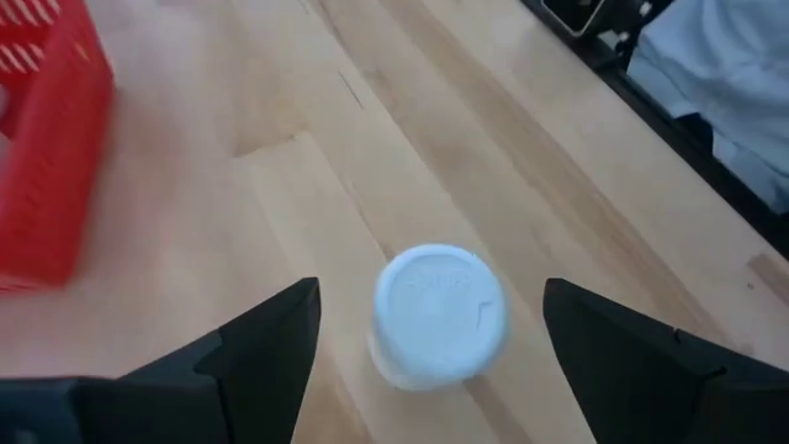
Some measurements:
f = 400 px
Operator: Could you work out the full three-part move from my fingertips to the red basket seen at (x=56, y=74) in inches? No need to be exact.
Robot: Left by 6 inches / up by 2 inches / forward by 3 inches
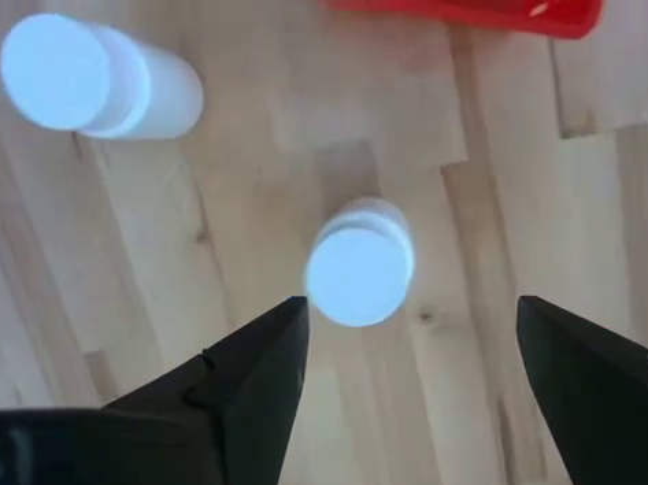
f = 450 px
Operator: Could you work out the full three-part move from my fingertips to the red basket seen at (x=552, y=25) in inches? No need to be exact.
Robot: Right by 2 inches / up by 3 inches / forward by 3 inches
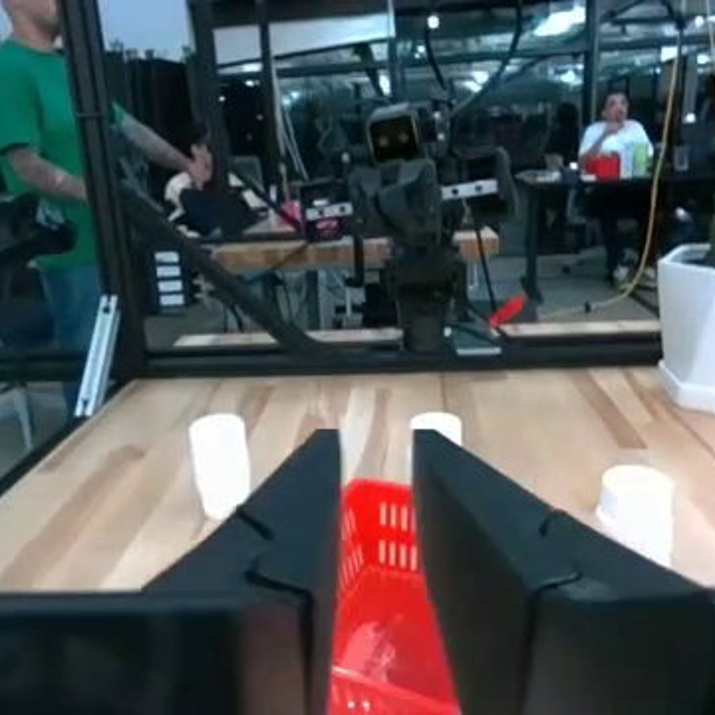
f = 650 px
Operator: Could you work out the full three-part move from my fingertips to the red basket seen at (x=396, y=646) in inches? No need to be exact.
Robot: Right by 1 inch / down by 8 inches / forward by 7 inches
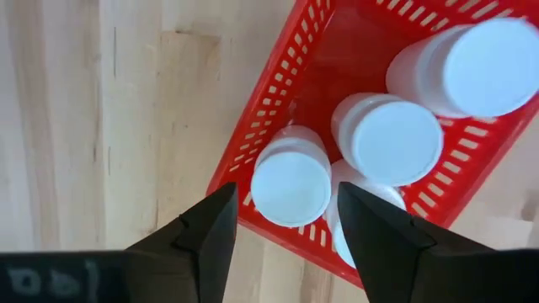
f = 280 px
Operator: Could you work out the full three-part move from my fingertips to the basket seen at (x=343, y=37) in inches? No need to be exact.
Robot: Right by 1 inch / up by 2 inches / forward by 3 inches
